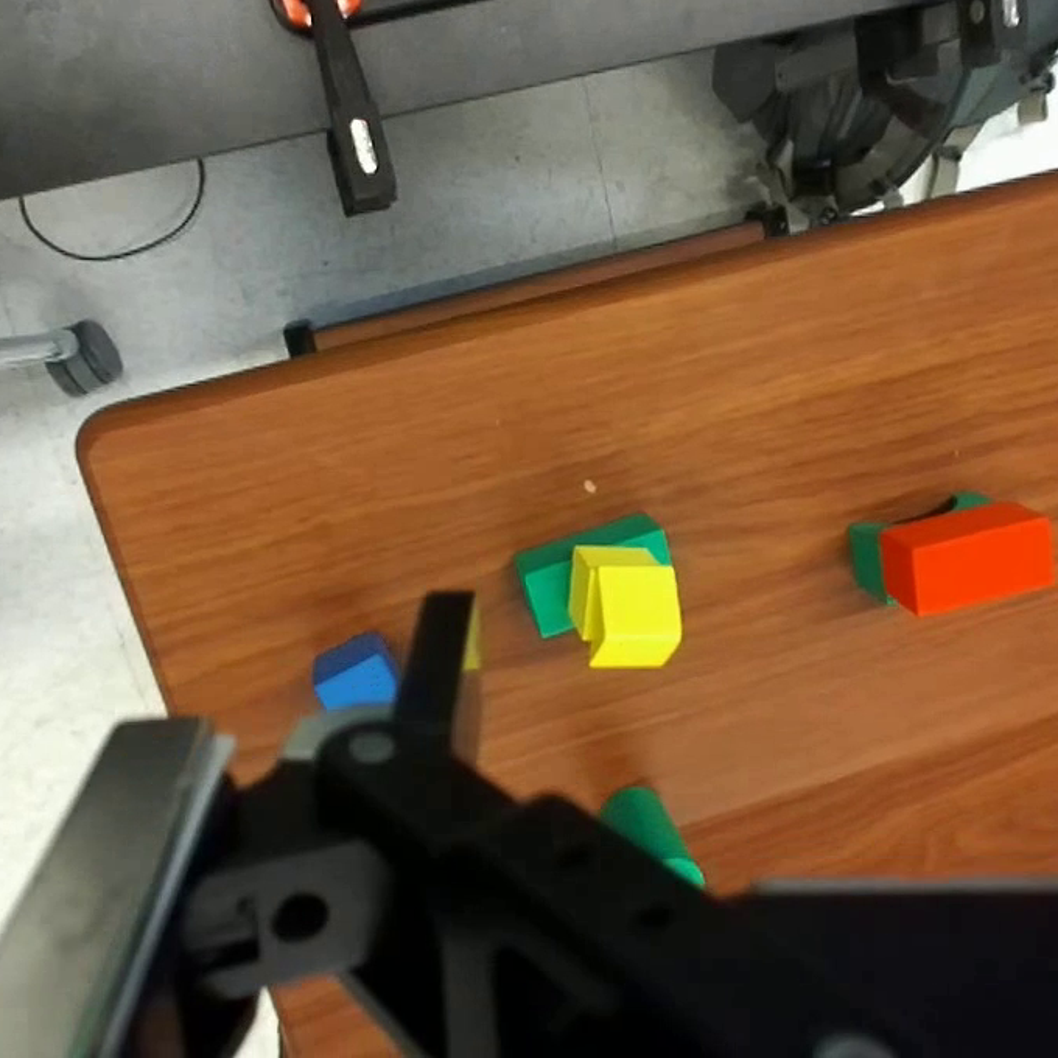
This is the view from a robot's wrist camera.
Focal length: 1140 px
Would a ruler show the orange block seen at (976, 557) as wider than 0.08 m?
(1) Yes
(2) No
2
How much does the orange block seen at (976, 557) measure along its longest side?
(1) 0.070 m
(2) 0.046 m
1
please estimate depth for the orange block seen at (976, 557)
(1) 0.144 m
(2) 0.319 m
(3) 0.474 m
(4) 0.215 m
3
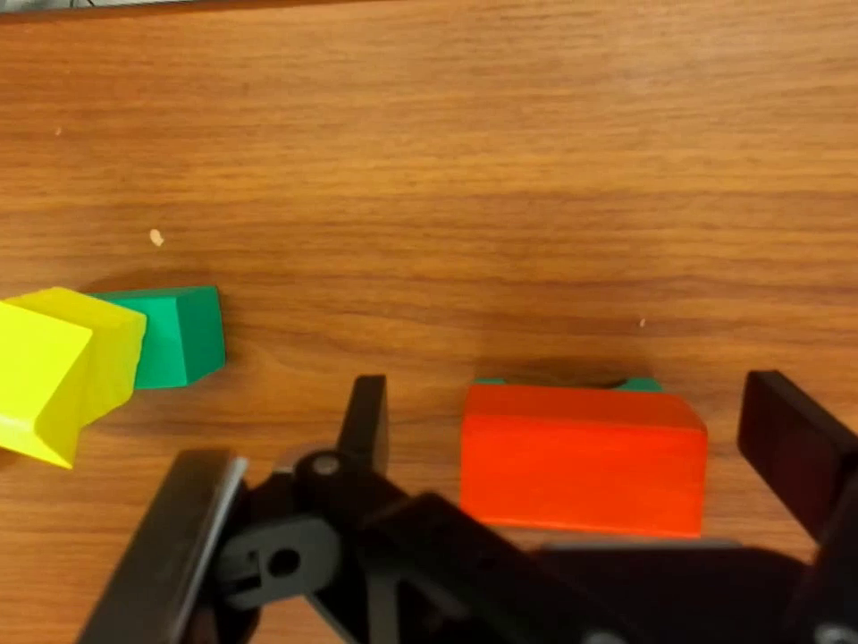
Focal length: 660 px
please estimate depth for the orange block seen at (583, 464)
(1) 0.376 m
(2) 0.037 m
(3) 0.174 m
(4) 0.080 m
3
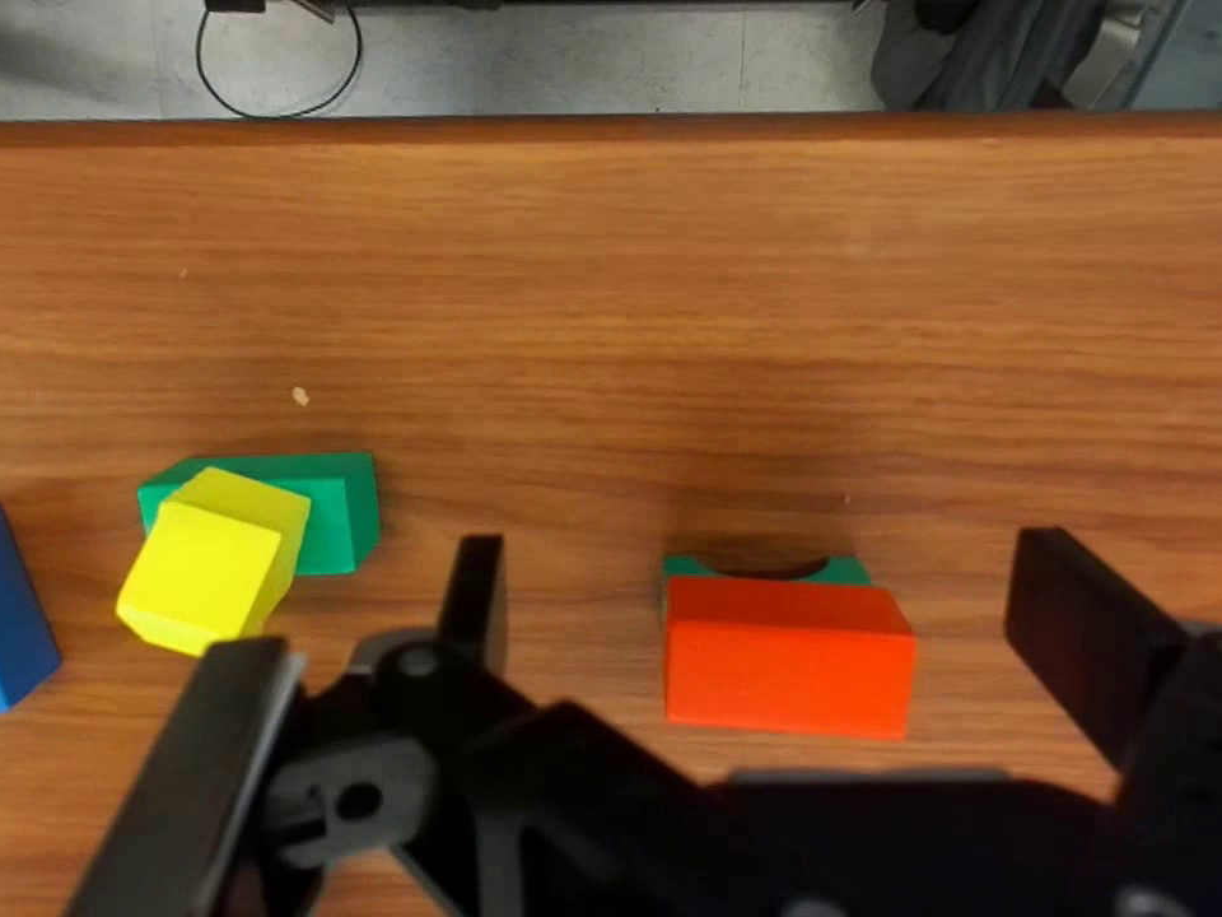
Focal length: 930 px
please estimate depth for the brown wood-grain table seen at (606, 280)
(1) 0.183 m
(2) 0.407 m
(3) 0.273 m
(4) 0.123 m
3
